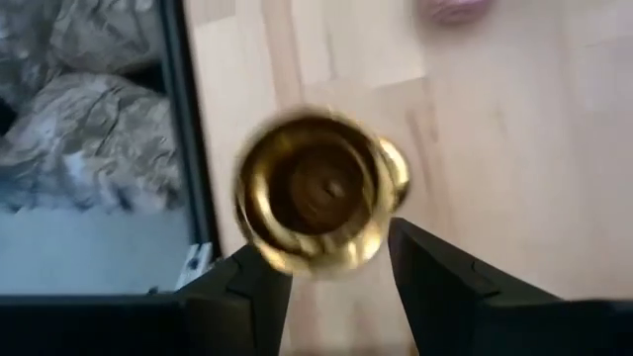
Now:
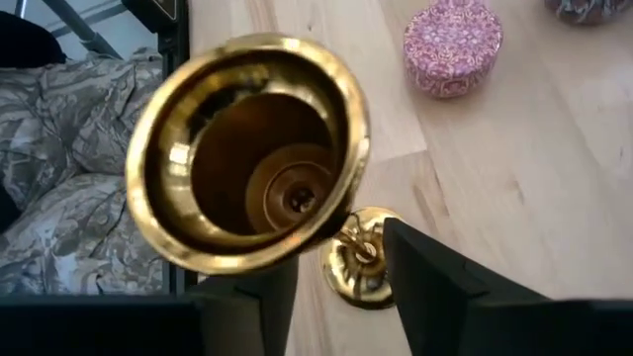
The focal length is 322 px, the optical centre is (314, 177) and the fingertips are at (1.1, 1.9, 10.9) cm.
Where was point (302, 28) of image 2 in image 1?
out of view
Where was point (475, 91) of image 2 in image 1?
[479, 17]
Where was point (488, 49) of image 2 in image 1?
out of view
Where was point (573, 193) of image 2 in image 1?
[548, 126]
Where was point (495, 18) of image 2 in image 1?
out of view
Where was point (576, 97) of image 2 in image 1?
[573, 28]
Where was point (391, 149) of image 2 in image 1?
[392, 76]
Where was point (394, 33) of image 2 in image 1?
out of view
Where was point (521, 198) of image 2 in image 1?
[503, 129]
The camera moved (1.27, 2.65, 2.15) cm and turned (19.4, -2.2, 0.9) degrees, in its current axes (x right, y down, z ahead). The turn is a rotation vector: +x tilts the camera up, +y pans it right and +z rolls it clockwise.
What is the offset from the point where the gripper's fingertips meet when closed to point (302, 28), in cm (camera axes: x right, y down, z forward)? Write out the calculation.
Match in image 1: out of view, so can't triangulate
Depth ≈ 29.3 cm
Right of the camera = (x - centre x) * depth / focal length = (302 - 314) * 29.3 / 322 = -1.1 cm
Down from the camera = (y - centre y) * depth / focal length = (28 - 177) * 29.3 / 322 = -13.6 cm
Offset = (right, down, depth) - fingertips = (-1.1, -13.6, 29.3) - (1.1, 1.9, 10.9) = (-2.2, -15.5, 18.4) cm
Between the fingers? no
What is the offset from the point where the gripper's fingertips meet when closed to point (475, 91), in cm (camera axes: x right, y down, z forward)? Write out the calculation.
Match in image 1: (479, 17)
Lens distortion: small
Without the rotation = (479, 17) rotated by (-19.4, 2.2, -0.9) degrees = (476, 133)
Shift in y = 133 - 91 = 42 px
Pixels from centre = 133 - 177 = -44 px
Depth = (focal length * move down - pixels from centre * move ahead) / shift = (322 * 2.65 - (-44) * 2.15) / 42 = (853.3 - (-94.6)) / 42 = 947.9 / 42 = 22.6 cm
Right of the camera = (x - centre x) * depth / focal length = (475 - 314) * 22.6 / 322 = 11.3 cm
Down from the camera = (y - centre y) * depth / focal length = (91 - 177) * 22.6 / 322 = -6.0 cm
Offset = (right, down, depth) - fingertips = (11.3, -6.0, 22.6) - (1.1, 1.9, 10.9) = (10.2, -7.9, 11.7) cm
Between the fingers? no
